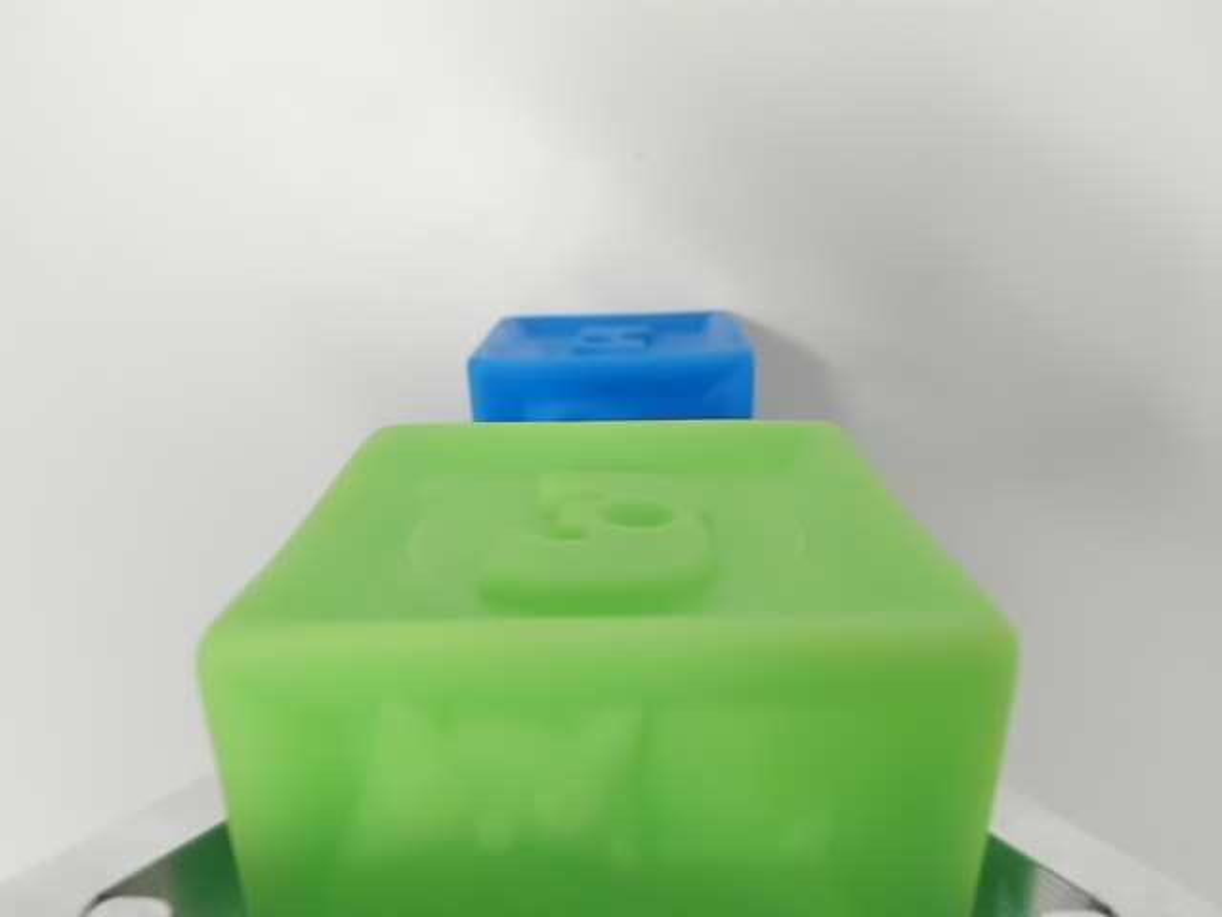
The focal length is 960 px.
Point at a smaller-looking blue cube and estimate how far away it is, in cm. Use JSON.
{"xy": [611, 367], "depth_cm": 18.1}
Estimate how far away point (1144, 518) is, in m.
0.241
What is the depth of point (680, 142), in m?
0.216
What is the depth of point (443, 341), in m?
0.229
